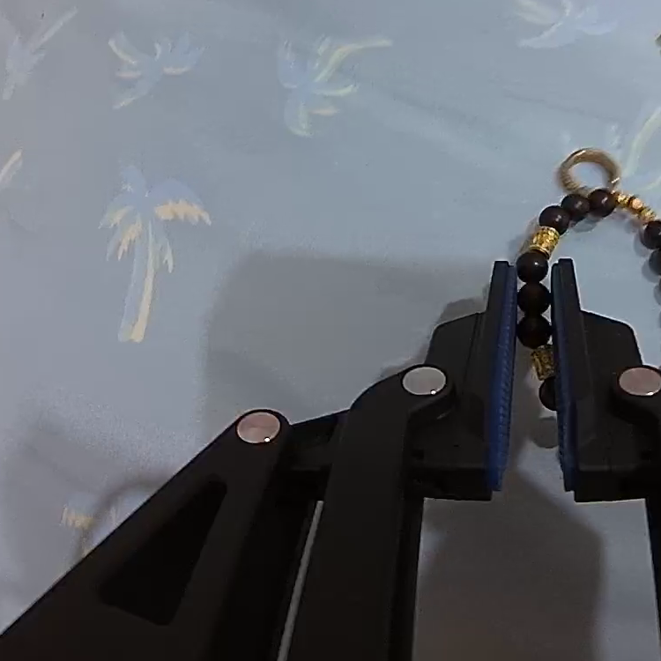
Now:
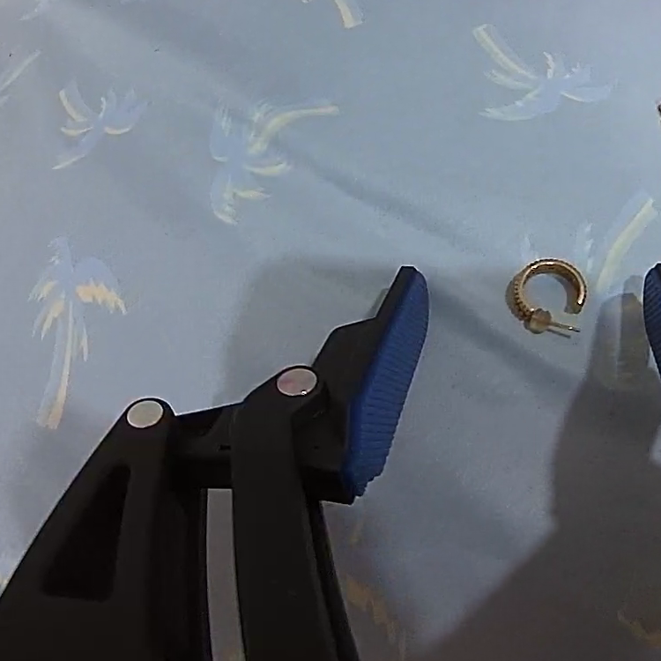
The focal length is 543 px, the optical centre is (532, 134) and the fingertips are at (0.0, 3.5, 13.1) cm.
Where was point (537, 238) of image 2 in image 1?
[574, 135]
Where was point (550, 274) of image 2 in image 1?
[589, 161]
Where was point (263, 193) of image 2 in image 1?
[336, 110]
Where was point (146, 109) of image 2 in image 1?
[204, 50]
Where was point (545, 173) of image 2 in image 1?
[573, 87]
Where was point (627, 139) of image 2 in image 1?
[635, 63]
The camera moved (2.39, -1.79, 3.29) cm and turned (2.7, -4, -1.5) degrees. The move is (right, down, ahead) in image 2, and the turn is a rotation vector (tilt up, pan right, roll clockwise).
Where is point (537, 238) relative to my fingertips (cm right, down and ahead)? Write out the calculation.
In image 1: (574, 135)
Lens distortion: small
With the camera's turn undone = (574, 135) rotated by (-2.7, 4, 1.5) degrees = (612, 162)
Shift in y = 162 - 238 = -76 px
Pixels from centre = 162 - 134 = 28 px
Depth = (focal length * move down - pixels from centre * move ahead) / shift = (543 * (-1.79) - 28 * 3.29) / (-76) = (-971.97 - 92.12) / (-76) = -1064.09 / (-76) = 14.0 cm
Right of the camera = (x - centre x) * depth / focal length = (537 - 532) * 14.0 / 543 = 0.1 cm
Down from the camera = (y - centre y) * depth / focal length = (238 - 134) * 14.0 / 543 = 2.7 cm
From the fingertips = (right, down, depth) - fingertips = (0.1, 2.7, 14.0) - (0.0, 3.5, 13.1) = (0.1, -0.8, 0.9) cm
Between the fingers? maybe
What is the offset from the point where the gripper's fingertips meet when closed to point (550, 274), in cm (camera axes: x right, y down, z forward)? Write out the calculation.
In image 1: (589, 161)
Lens distortion: small
With the camera's turn undone = (589, 161) rotated by (-2.7, 4, 1.5) degrees = (627, 189)
Shift in y = 189 - 274 = -85 px
Pixels from centre = 189 - 134 = 55 px
Depth = (focal length * move down - pixels from centre * move ahead) / shift = (543 * (-1.79) - 55 * 3.29) / (-85) = (-971.97 - 180.95) / (-85) = -1152.92 / (-85) = 13.6 cm
Right of the camera = (x - centre x) * depth / focal length = (550 - 532) * 13.6 / 543 = 0.5 cm
Down from the camera = (y - centre y) * depth / focal length = (274 - 134) * 13.6 / 543 = 3.5 cm
From the fingertips = (right, down, depth) - fingertips = (0.5, 3.5, 13.6) - (0.0, 3.5, 13.1) = (0.5, 0.0, 0.5) cm
Between the fingers? yes
